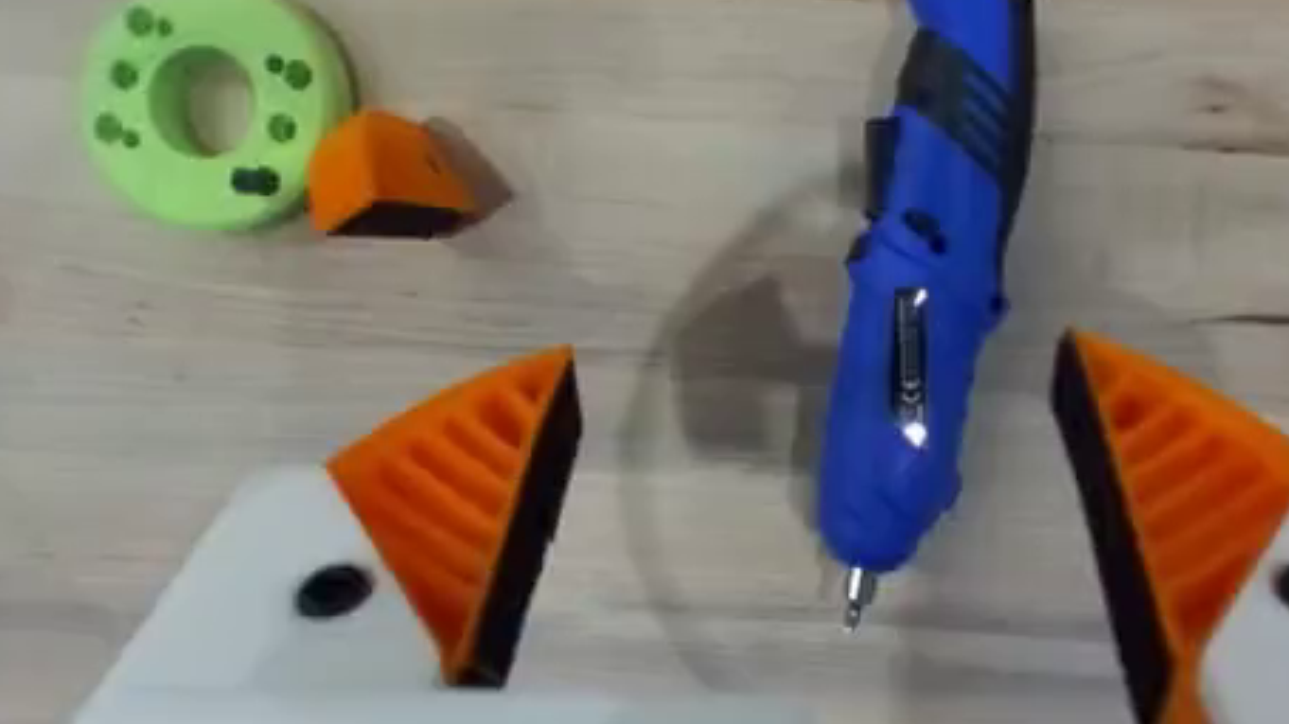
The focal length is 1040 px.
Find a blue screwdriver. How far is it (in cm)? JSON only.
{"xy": [955, 134], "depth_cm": 33.8}
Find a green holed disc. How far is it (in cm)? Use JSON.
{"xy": [197, 21], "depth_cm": 35.6}
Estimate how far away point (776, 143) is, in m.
0.38
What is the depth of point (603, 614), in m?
0.39
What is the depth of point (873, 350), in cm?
34.1
